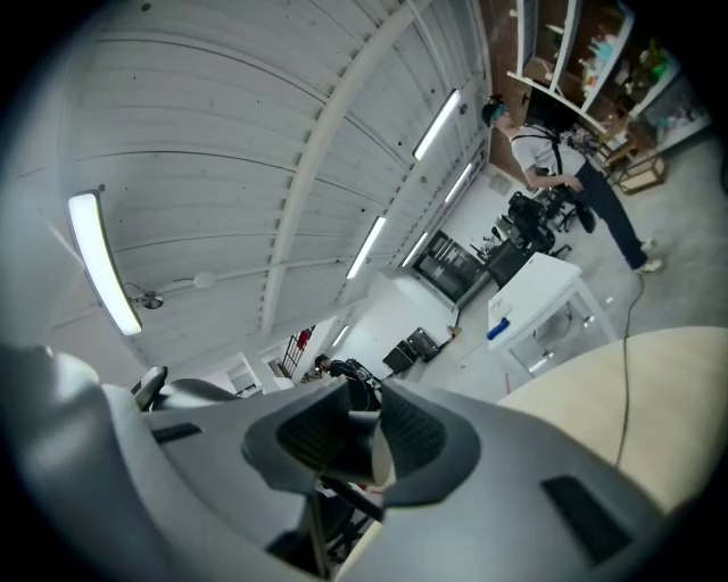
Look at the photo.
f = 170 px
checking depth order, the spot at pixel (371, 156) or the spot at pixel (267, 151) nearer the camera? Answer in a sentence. That would be the spot at pixel (267, 151).
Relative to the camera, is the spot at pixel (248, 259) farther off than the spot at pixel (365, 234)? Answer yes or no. No
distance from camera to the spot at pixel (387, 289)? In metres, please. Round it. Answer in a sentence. I'd estimate 4.5m.
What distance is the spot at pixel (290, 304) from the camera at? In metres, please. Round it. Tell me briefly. 2.9m.
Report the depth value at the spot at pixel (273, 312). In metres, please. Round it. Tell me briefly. Looks like 2.4m.
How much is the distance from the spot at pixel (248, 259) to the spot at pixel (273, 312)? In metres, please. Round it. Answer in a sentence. My estimate is 1.0m.
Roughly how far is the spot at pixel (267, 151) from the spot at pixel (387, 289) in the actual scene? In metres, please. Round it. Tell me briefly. About 3.9m.
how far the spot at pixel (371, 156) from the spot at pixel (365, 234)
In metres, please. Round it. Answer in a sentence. It's about 1.4m.
